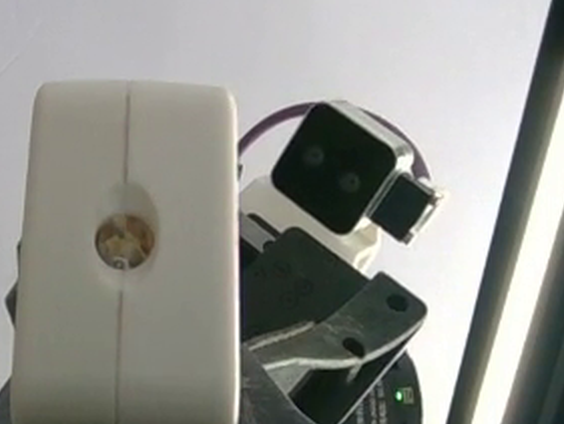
Q: Need depth of point (528,406) from the camera. Answer in centimetres. No need to be exact. Leave out the unit.
A: 267
Q: Range to point (342,322) in centimetres? No need to be exact. Leave out the unit.
A: 29
Q: How far back from the lens is point (550,304) in centimetres? No need to be exact. Leave out the unit.
A: 261
Q: Could you check if point (326,115) is closer to the camera than 20 cm?
A: No.
Q: depth of point (322,216)
Answer in centimetres. No need to be exact. Leave out the unit.
A: 35
